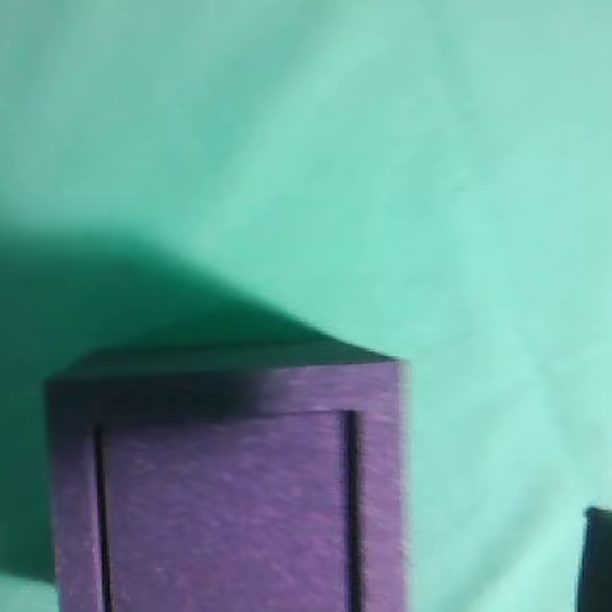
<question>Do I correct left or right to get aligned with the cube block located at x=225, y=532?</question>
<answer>Left</answer>
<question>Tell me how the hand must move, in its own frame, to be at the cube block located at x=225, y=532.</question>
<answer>Left by 1.2 centimeters; down by 4.4 centimeters; forward by 4.8 centimeters</answer>
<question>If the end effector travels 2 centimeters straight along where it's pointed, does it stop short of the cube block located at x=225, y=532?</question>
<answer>Yes</answer>
